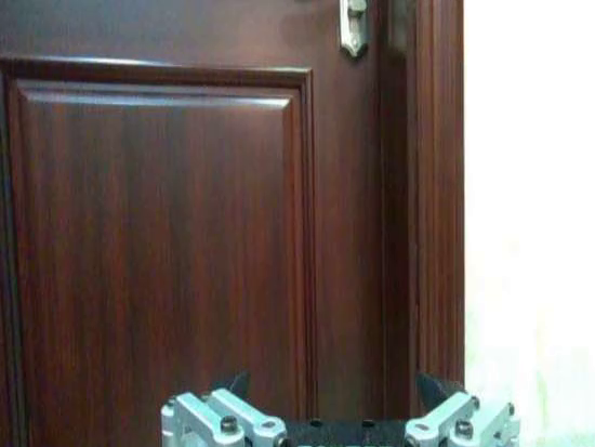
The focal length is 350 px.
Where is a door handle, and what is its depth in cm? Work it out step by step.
Location: (348, 38)
Edges: (340, 29), (367, 29)
Span in pixels = 367 − 340 = 27 px
Physical span ≈ 4.3 cm
Depth = focal length × physical span / span in pixels = 350 × 4.3 / 27 = 55.7 cm
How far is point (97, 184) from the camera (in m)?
0.50
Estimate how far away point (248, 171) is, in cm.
53.9
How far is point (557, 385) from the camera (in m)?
0.54
